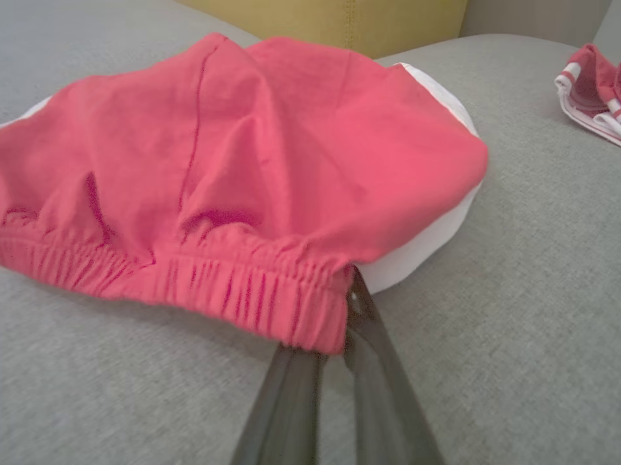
Point (x=107, y=161) is how far from the camera? Reply in plain English.
The depth is 137 millimetres.
What's the camera depth reading for point (x=337, y=82)? Reply in plain English.
203 millimetres, roughly.
Could you estimate how far point (x=35, y=348) is from the camera? Reply in plain English.
About 118 millimetres.
what is distance of point (x=616, y=363) to the camera
Reply in plain English.
Roughly 102 millimetres.
Tell me the distance from the viewpoint to point (x=86, y=274). Reply in plain English.
It's about 124 millimetres away.
From the camera's point of view, is point (x=180, y=224) or point (x=596, y=30) farther away? Reply in plain English.
Point (x=596, y=30), by depth.
Tell me the distance between point (x=596, y=30) and point (x=337, y=82). Reply in plain English.
The distance is about 751 millimetres.
In three-dimensional space, how far apart are point (x=616, y=363) and point (x=180, y=224)? Reply in plain English.
Around 163 millimetres, point to point.
